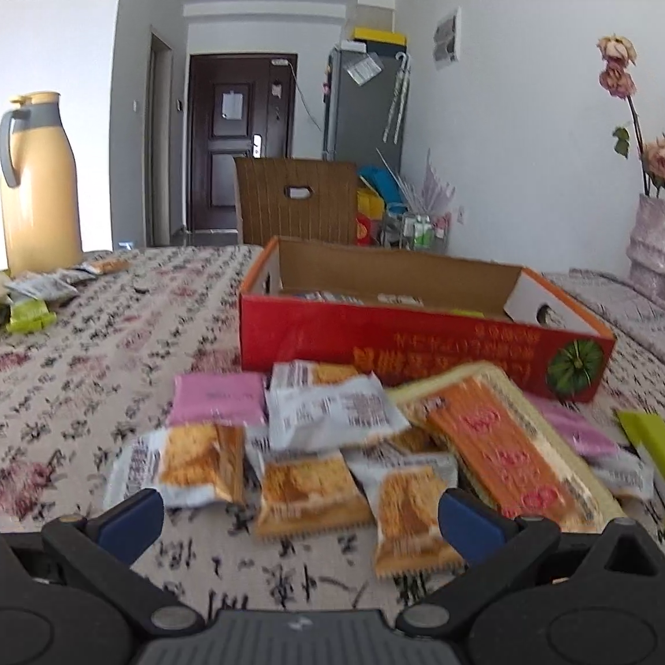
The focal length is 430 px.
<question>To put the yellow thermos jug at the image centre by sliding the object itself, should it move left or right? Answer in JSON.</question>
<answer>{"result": "right"}</answer>
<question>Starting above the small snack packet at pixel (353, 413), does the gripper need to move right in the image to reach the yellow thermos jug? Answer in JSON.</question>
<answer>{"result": "no"}</answer>
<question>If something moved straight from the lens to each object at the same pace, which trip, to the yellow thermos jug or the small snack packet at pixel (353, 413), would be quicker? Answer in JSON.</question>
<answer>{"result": "the small snack packet"}</answer>
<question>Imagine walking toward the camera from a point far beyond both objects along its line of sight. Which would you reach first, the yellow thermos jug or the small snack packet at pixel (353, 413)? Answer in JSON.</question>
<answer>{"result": "the yellow thermos jug"}</answer>
